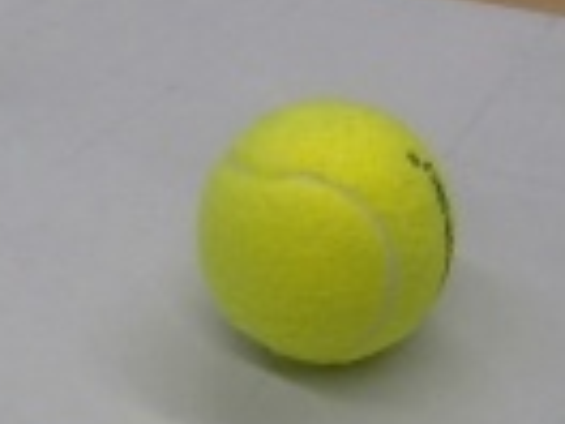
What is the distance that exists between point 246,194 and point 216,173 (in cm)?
1.5

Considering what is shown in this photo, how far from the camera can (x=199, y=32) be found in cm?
43.2

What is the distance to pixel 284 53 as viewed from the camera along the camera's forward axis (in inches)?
16.17

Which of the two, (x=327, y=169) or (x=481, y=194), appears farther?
(x=481, y=194)

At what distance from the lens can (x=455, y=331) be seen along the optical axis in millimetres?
261

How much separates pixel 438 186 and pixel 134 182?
133 mm

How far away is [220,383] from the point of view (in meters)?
0.243

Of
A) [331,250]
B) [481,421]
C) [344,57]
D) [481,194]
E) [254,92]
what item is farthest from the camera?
[344,57]

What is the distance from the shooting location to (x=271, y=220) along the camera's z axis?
213 mm

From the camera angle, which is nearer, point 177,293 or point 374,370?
point 374,370

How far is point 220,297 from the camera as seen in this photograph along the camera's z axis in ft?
0.765

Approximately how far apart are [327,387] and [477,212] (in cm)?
9.6

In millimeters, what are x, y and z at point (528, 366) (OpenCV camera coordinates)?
(64, 40, 249)

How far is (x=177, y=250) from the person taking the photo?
29.1cm

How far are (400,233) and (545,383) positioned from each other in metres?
0.064

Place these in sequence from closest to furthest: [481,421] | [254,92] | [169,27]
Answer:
[481,421], [254,92], [169,27]

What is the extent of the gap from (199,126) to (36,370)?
0.450 feet

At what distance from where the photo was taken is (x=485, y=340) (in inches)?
10.14

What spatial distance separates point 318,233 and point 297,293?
1.5 cm

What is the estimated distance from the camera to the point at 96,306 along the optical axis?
0.881 ft

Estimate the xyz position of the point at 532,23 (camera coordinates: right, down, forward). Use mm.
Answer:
(117, -88, 435)

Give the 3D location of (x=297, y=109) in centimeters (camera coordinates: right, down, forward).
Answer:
(0.4, -2.6, 22.9)

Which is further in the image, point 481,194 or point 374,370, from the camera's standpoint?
point 481,194
